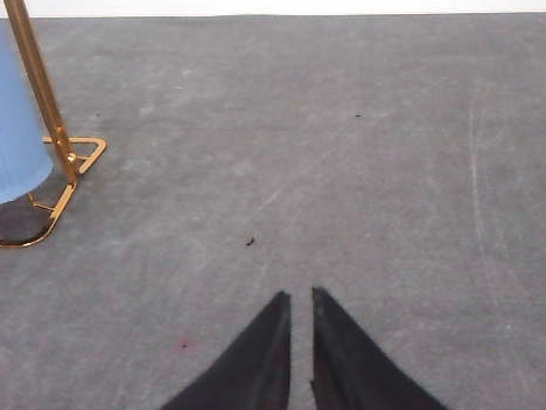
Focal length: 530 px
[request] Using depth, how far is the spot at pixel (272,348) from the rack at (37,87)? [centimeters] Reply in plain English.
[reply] Estimated: 28.8 cm.
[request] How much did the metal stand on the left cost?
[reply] Can't tell from the photo.
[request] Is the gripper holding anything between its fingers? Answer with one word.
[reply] No
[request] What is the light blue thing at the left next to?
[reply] It is next to a copper-coloured metal stand.
